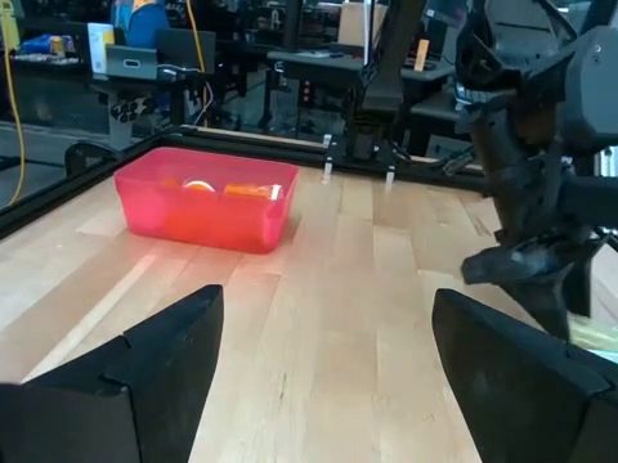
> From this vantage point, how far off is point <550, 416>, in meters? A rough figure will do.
0.07
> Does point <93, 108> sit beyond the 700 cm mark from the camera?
no
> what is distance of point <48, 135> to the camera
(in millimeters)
3168
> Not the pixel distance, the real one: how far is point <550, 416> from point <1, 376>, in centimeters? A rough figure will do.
32
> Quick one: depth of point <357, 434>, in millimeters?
261
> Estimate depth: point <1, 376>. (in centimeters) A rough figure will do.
26
